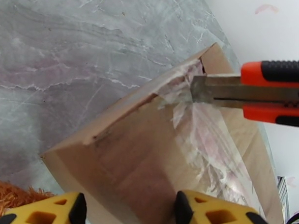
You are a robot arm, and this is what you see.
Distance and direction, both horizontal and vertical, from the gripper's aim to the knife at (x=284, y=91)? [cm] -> right: 6.0 cm; up: 5.6 cm
